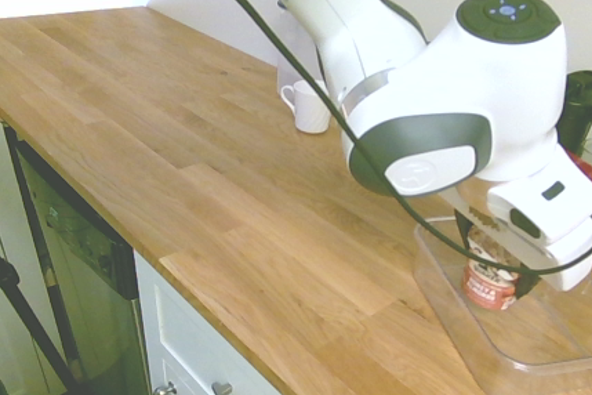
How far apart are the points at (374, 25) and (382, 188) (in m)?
0.138
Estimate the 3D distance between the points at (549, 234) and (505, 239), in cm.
9.5
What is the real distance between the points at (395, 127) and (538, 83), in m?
0.102
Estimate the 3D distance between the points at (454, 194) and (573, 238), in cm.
14.3
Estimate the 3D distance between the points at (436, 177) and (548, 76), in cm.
10.1
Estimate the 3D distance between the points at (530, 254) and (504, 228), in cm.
3.5
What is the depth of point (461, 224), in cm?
62.5
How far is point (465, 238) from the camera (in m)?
0.639
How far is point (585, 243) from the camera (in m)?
0.468
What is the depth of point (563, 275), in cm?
48.0
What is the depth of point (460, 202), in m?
0.576
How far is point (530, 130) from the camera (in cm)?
40.5
